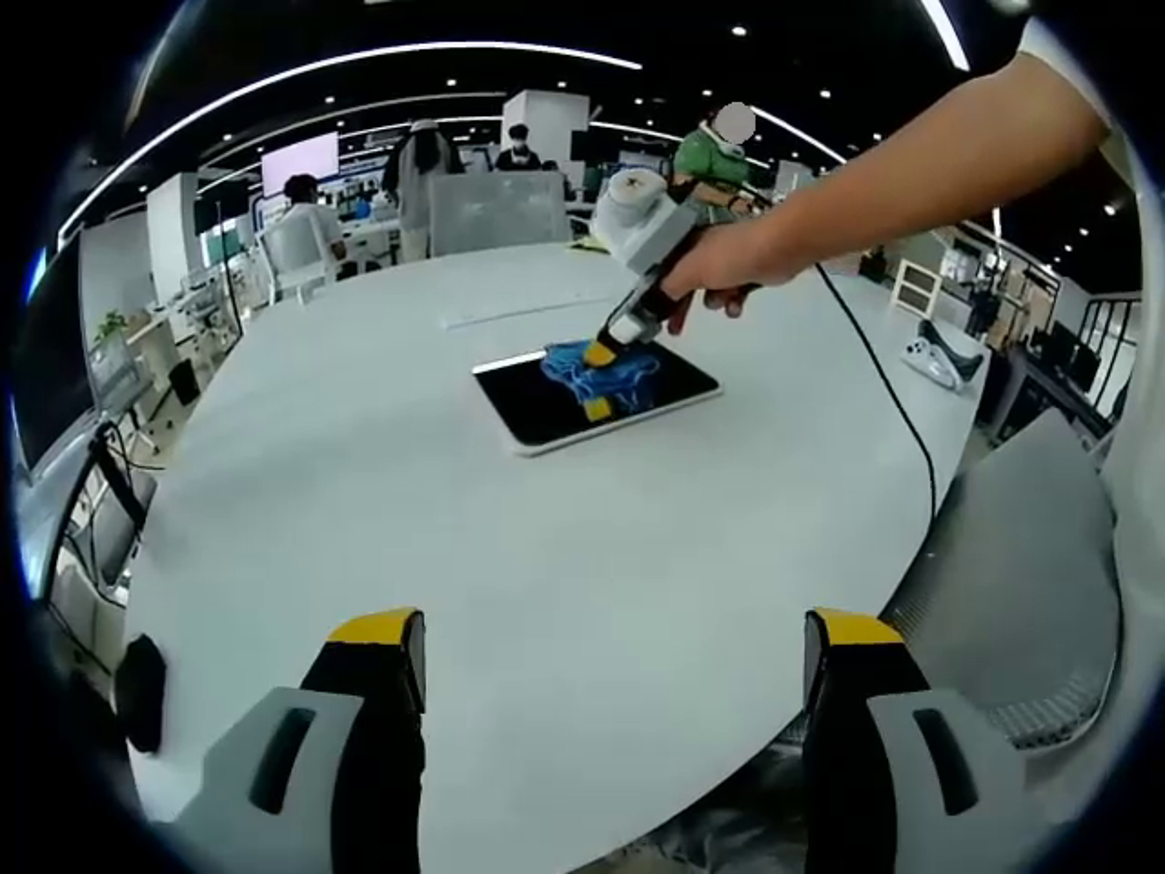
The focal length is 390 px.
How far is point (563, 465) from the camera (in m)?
0.310
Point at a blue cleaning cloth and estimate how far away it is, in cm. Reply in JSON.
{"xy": [621, 381], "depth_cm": 39.3}
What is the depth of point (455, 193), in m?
0.986
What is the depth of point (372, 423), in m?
0.338
